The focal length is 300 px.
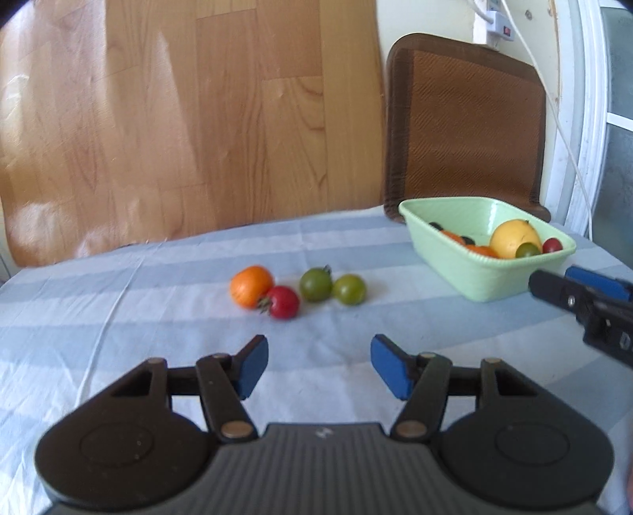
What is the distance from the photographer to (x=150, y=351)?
0.675 feet

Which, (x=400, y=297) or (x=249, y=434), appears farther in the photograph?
(x=400, y=297)

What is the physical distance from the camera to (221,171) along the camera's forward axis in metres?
0.406

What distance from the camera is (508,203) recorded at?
0.504 metres

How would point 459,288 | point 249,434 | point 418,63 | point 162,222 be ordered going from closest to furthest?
point 249,434 < point 459,288 < point 418,63 < point 162,222

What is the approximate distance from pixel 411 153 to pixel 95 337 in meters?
0.486

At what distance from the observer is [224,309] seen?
0.254 meters

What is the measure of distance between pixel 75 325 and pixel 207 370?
26.6cm

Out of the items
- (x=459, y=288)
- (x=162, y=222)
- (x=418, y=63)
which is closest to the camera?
(x=459, y=288)

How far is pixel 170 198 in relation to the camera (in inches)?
16.05

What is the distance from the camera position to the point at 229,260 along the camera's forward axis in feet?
1.124

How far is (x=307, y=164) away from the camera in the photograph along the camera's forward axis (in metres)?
0.428

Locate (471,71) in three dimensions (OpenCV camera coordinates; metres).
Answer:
(0.239, -0.325, 0.352)

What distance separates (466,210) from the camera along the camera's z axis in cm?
36.4

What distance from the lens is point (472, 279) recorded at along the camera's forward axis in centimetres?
23.6

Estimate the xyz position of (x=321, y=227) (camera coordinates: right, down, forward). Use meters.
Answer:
(-0.003, -0.066, 0.431)

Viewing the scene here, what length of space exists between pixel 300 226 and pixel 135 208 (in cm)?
27.5

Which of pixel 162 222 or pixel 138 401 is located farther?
pixel 162 222

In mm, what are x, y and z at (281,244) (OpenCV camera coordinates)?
(-54, -36, 378)

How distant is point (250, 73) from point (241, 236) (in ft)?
0.795

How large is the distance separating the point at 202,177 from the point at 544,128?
0.672m

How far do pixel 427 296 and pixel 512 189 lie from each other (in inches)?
16.40

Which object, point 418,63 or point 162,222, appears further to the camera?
point 162,222
